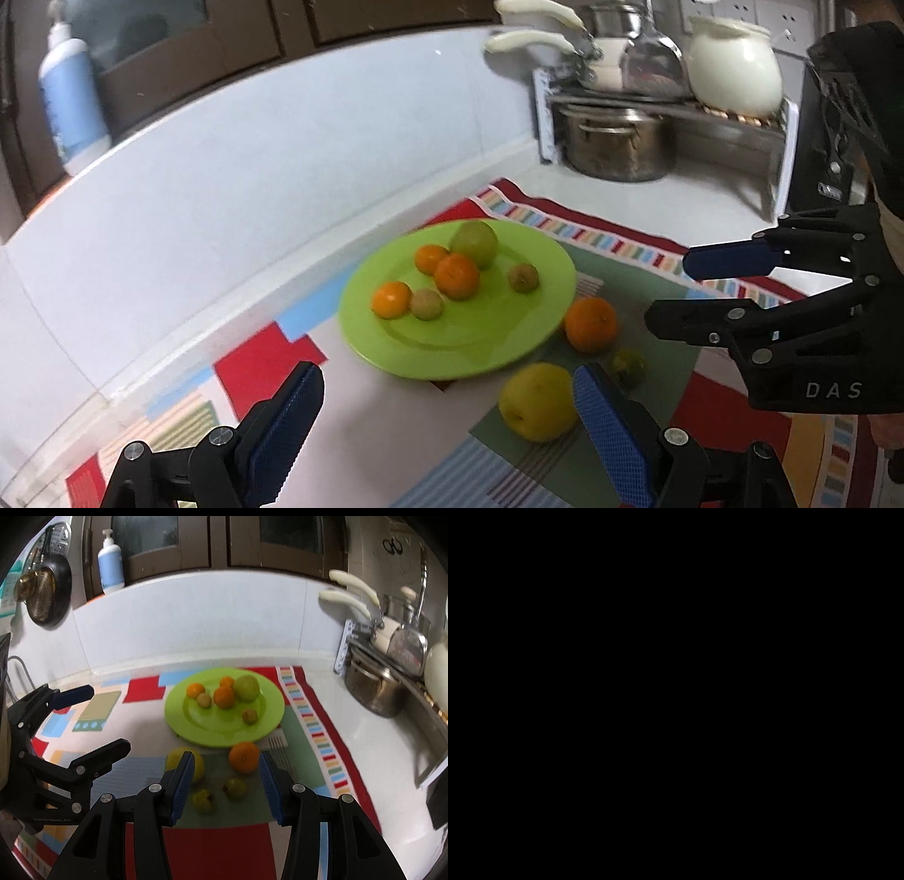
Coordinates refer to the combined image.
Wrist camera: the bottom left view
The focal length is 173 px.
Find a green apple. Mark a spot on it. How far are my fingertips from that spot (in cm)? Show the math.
Where the fingertips would meet: pixel (228, 756), depth ≈ 12.9 cm
Green apple: pixel (247, 688), depth ≈ 30.8 cm
Forward = object depth - fingertip depth = 30.8 - 12.9 = 17.9 cm
Right of the fingertips ≈ 3.5 cm
Down from the fingertips ≈ -7.2 cm
Straight-line distance = √(forward² + right² + down²) = √(17.9² + 3.5² + (-7.2)²) = 19.6 cm
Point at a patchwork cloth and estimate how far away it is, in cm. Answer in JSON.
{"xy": [215, 846], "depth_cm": 14.9}
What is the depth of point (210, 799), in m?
0.179
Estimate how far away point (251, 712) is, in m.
0.274
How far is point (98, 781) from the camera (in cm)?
20.1
